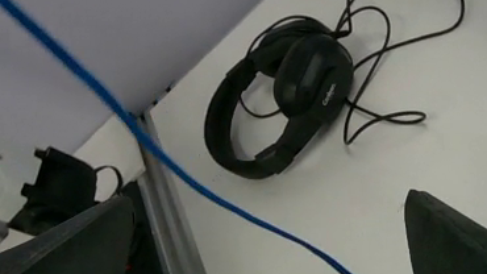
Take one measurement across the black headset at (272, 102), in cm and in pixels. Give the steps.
Real span ≈ 17.7 cm
Opposite edges: (216, 161), (337, 36)
Span in pixels = √((337 - 216)² + (161 - 36)²) = 174 px
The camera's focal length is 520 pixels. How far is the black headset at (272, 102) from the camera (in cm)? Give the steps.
Depth = focal length · real span / span in pixels = 520 · 17.7 / 174 = 52.9 cm
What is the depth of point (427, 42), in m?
0.499
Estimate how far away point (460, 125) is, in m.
0.424
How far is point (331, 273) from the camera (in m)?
0.422
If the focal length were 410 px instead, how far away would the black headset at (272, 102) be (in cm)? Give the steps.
Depth = focal length · real span / span in pixels = 410 · 17.7 / 174 = 41.7 cm
